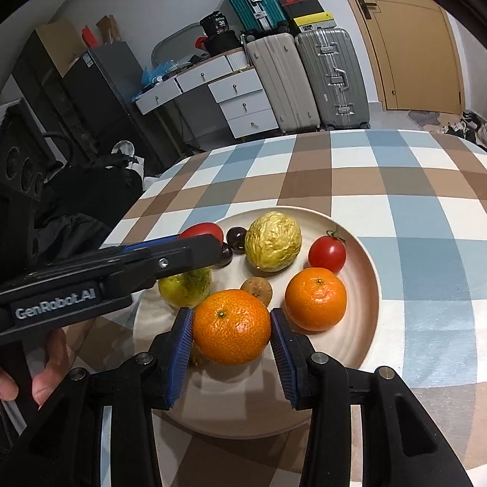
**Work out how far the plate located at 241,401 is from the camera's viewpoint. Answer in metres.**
0.133 m

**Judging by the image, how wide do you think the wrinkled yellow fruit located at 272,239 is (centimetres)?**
4.3 cm

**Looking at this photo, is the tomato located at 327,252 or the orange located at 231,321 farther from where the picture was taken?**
the tomato

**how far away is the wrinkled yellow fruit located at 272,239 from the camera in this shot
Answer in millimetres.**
166 mm

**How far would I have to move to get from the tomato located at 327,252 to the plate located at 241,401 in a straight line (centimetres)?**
11.9 cm

